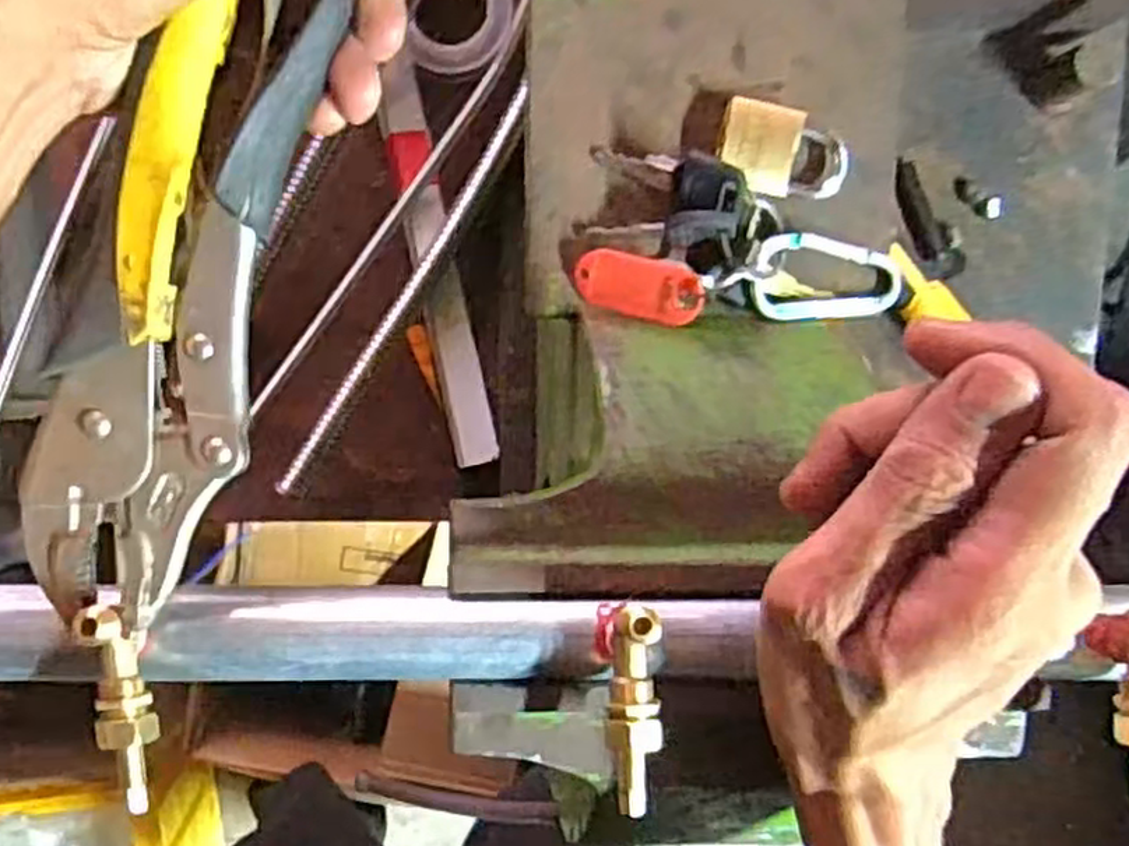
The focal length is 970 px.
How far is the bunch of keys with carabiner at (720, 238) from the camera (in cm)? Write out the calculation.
Opposite edges: (572, 267), (901, 273)
Actual span ≈ 11.8 cm
Apparent span = sqrt((901 - 572)^2 + (273 - 267)^2) = 329 px
Depth = focal length * actual span / apparent span = 970 * 11.8 / 329 = 34.8 cm
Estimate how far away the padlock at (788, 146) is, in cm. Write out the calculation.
Opposite edges: (717, 150), (848, 149)
Actual span ≈ 4.7 cm
Apparent span = sqrt((848 - 717)^2 + (150 - 149)^2) = 131 px
Depth = focal length * actual span / apparent span = 970 * 4.7 / 131 = 34.8 cm
